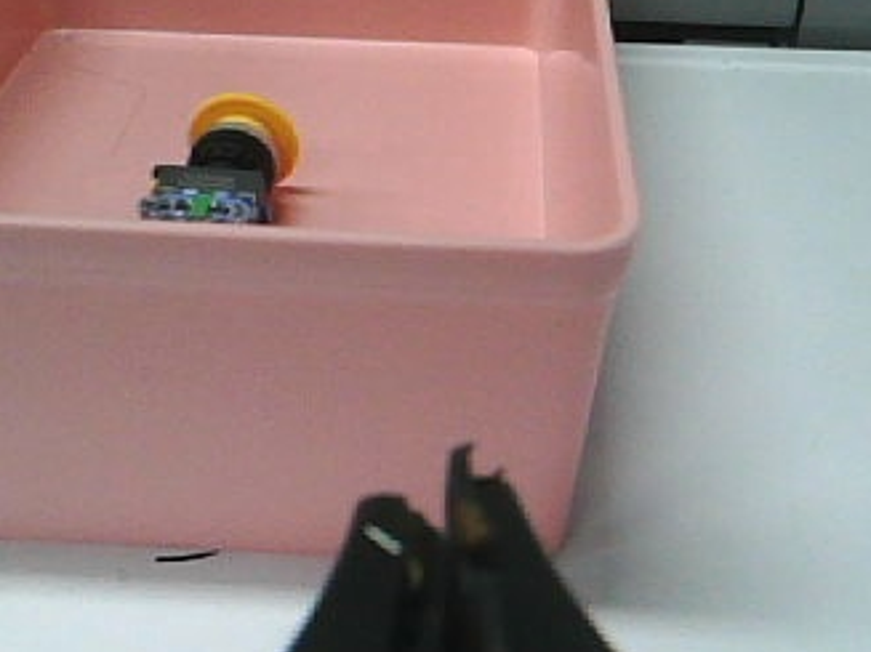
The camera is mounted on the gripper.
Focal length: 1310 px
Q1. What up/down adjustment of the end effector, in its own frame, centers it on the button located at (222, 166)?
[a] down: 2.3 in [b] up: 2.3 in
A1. a

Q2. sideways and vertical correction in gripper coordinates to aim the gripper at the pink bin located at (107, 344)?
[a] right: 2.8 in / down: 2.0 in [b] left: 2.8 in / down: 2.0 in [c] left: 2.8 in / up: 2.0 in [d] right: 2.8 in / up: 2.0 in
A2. b

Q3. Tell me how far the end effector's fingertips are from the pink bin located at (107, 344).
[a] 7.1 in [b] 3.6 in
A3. a

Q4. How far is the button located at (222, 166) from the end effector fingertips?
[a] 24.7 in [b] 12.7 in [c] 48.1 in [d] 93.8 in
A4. b

